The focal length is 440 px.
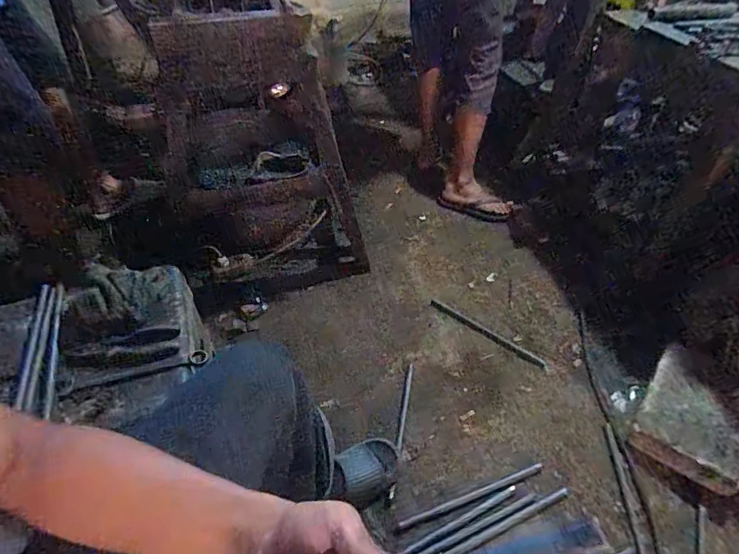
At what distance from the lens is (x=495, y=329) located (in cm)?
123.5

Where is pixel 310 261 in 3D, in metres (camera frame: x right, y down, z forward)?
(-0.185, -0.048, 1.360)

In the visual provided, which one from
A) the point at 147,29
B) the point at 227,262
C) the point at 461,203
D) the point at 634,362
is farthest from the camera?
the point at 461,203

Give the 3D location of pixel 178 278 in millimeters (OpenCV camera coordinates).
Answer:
(-353, 2, 805)

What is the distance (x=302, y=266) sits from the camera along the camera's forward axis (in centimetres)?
135.2

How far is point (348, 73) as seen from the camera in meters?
2.317

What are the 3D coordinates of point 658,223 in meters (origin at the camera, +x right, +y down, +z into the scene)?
(0.795, -0.147, 1.235)

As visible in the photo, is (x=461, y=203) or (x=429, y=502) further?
(x=461, y=203)

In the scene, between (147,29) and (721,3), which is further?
(721,3)

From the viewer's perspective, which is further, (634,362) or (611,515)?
(634,362)

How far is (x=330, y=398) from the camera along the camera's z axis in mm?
1057

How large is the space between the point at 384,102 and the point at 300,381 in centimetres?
190.6

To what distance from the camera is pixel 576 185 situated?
141.3cm

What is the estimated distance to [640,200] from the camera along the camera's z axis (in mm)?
1273

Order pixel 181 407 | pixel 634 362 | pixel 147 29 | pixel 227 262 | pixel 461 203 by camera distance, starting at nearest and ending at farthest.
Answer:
pixel 181 407 < pixel 147 29 < pixel 634 362 < pixel 227 262 < pixel 461 203

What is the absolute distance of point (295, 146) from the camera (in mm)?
1288

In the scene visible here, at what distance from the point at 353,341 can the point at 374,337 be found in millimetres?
58

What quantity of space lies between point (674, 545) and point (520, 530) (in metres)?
0.298

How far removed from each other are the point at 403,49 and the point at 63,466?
2253 millimetres

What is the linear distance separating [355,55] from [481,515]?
220.4cm

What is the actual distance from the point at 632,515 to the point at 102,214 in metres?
1.555

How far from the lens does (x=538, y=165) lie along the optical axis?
1.500 meters

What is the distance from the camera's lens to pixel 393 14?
7.494ft
